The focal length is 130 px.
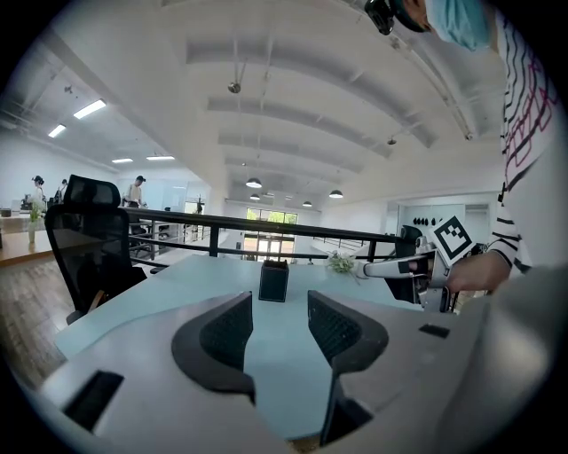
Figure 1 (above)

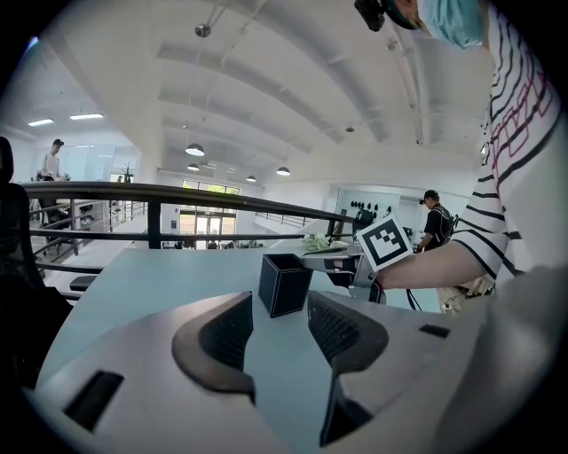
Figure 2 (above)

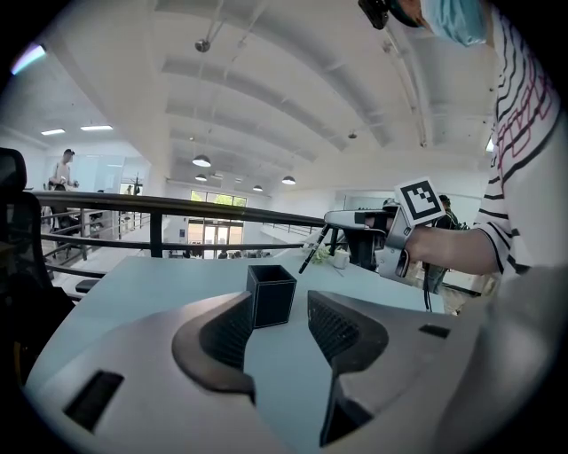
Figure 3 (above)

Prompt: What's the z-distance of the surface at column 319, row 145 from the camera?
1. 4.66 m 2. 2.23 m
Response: 1

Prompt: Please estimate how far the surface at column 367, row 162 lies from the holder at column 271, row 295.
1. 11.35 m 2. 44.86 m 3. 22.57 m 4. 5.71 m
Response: 4

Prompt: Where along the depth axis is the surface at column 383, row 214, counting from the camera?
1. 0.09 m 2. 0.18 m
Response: 2

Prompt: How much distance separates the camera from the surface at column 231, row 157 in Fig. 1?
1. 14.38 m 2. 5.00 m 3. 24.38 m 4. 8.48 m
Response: 2

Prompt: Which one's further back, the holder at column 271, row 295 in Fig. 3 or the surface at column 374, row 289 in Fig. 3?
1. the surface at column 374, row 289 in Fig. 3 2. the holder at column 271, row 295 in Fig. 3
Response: 1

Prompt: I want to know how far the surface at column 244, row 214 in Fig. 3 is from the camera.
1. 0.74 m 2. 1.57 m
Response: 1

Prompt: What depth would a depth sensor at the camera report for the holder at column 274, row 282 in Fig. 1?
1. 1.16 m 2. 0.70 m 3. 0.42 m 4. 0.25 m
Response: 3

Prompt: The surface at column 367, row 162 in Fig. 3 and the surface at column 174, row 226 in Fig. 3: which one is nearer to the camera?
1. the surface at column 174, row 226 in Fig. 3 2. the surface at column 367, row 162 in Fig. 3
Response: 2

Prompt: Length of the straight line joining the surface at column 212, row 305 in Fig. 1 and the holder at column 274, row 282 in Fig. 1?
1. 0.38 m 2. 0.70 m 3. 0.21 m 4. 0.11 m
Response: 1

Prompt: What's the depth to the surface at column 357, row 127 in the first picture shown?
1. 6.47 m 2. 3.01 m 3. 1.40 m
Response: 2

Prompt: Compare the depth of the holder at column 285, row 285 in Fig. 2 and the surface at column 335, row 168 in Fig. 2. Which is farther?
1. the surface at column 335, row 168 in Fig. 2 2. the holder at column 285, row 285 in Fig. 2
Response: 1

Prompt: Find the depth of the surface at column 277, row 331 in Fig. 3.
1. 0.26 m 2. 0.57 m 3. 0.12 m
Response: 1

